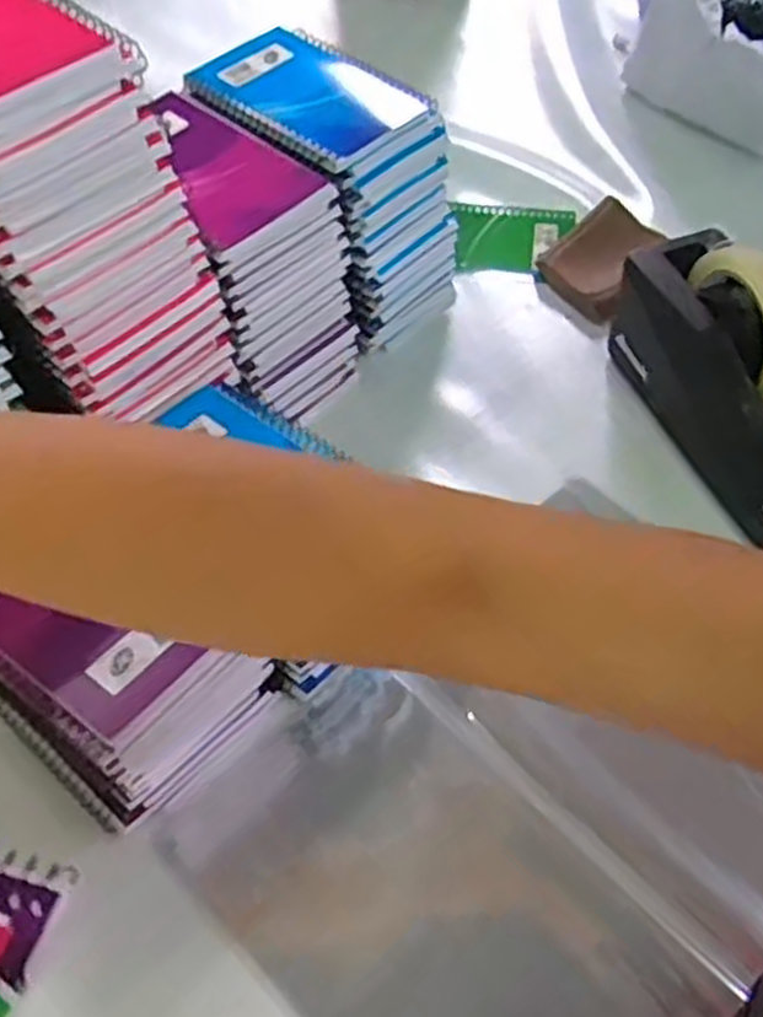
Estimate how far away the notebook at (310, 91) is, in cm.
56.4
